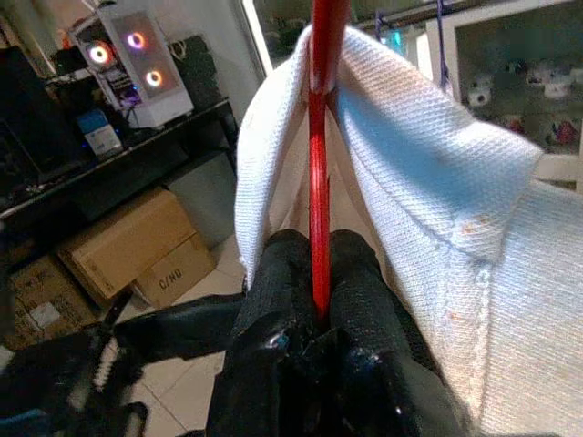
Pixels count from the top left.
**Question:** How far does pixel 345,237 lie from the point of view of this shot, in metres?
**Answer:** 0.089 metres

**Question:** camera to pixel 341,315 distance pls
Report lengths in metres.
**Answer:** 0.063 metres

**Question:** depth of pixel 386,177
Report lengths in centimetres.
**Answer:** 7.8 centimetres

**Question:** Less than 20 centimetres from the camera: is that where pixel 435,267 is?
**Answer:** Yes

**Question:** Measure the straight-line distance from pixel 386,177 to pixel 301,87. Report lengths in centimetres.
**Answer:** 2.8 centimetres

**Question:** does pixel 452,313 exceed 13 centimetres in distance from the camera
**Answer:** No

